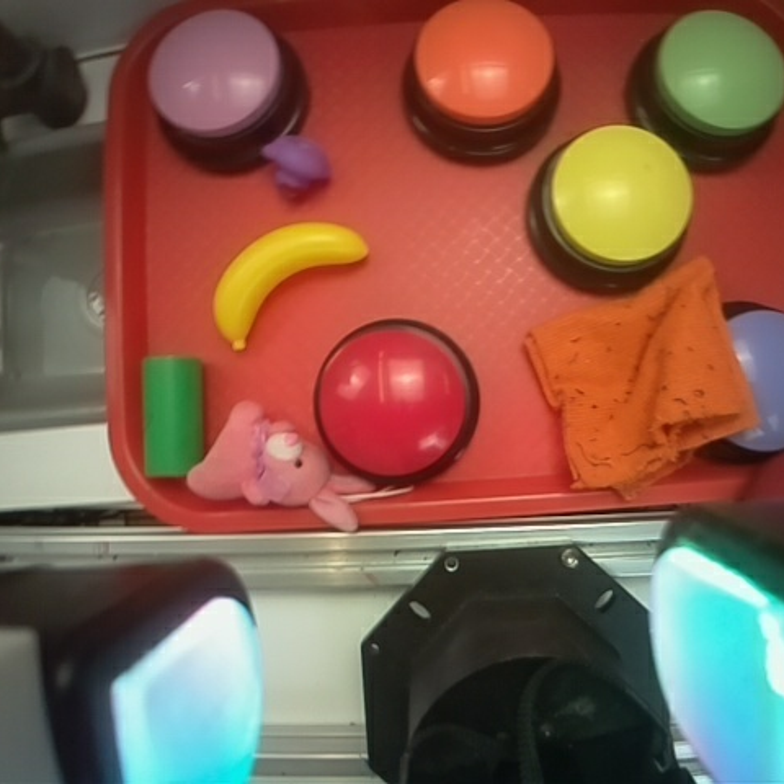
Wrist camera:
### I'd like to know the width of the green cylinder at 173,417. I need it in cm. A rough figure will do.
~3 cm

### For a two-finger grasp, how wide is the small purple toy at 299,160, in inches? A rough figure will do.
~1 in

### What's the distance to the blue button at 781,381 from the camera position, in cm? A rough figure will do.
~26 cm

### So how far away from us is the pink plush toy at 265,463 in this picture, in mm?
~258 mm

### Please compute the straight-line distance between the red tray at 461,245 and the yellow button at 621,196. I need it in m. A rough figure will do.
~0.09 m

